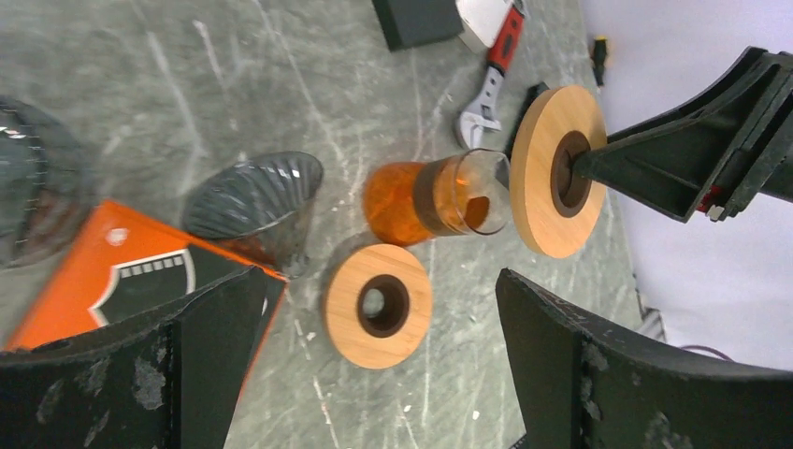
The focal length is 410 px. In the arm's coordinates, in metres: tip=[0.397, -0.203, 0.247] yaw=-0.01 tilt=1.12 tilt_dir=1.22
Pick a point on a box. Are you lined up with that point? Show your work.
Box: at (112, 281)
Where the gripper would land if lowered vertically: (230, 274)
Offset right in the image ≈ -0.082 m
Offset up in the image ≈ -0.007 m
Image right, in the arm's axes = (cos(yaw), sin(yaw)) = (cos(-0.01), sin(-0.01)) = (1.000, -0.010)
Image up, in the arm's axes = (-sin(yaw), cos(yaw)) = (0.010, 1.000)
Move = offset right × image right + offset up × image up = -0.082 × (1.000, -0.010) + (-0.007) × (0.010, 1.000) = (-0.082, -0.006) m
Target = tip + move = (0.397, -0.203) + (-0.082, -0.006) = (0.315, -0.209) m
Length of the move = √((-0.082)² + (-0.006)²) = 0.082 m
Lined up (within 0.02 m)? 0.082 ≥ 0.02, so no
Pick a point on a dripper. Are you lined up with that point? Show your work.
Dripper: at (255, 204)
Where the gripper would land if lowered vertically: (230, 274)
Offset right in the image ≈ 0.015 m
Offset up in the image ≈ 0.060 m
Image right, in the arm's axes = (cos(yaw), sin(yaw)) = (cos(-0.01), sin(-0.01)) = (1.000, -0.010)
Image up, in the arm's axes = (-sin(yaw), cos(yaw)) = (0.010, 1.000)
Move = offset right × image right + offset up × image up = 0.015 × (1.000, -0.010) + 0.060 × (0.010, 1.000) = (0.016, 0.060) m
Target = tip + move = (0.397, -0.203) + (0.016, 0.060) = (0.413, -0.143) m
Length of the move = √(0.016² + 0.060²) = 0.062 m
Lined up (within 0.02 m)? 0.062 ≥ 0.02, so no
